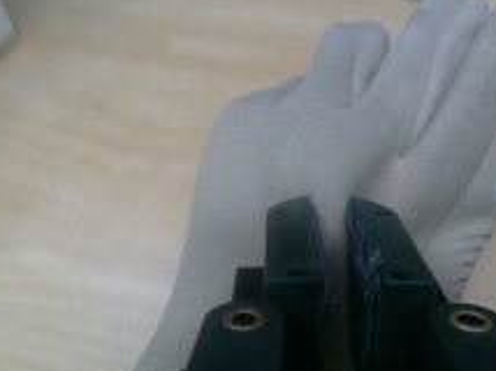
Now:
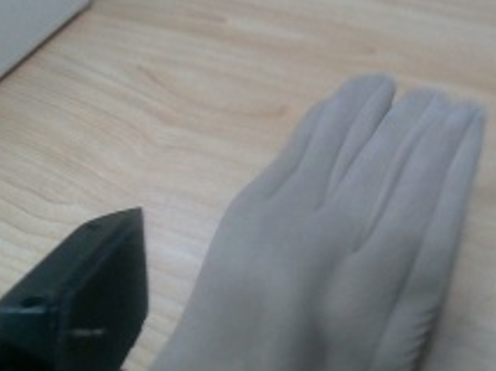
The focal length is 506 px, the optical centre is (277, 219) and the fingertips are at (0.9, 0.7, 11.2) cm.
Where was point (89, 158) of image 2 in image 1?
[39, 197]
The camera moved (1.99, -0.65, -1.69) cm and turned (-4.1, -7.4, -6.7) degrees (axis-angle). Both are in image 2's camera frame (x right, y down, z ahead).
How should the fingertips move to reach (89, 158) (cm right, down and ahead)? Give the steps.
In image 1: (39, 197)
Lens distortion: small
Corrected for the turn = (39, 197) rotated by (4.1, 7.4, 6.7) degrees = (119, 140)
Disparity in x = 119 − 89 = 30 px
Pixels from centre = 119 − 277 = -158 px
Depth = (focal length × move right − pixels from centre × move ahead) ÷ disparity = (506 × 1.99 − (-158) × (-1.69)) ÷ 30 = (1006.94 − 267.02) ÷ 30 = 739.92 ÷ 30 = 24.7 cm
Right of the camera = (x − centre x) × depth ÷ focal length = (89 − 277) × 24.7 ÷ 506 = -9.2 cm
Down from the camera = (y − centre y) × depth ÷ focal length = (158 − 219) × 24.7 ÷ 506 = -3.0 cm
Offset = (right, down, depth) − fingertips = (-9.2, -3.0, 24.7) − (0.9, 0.7, 11.2) = (-10.1, -3.7, 13.5) cm
Between the fingers? no
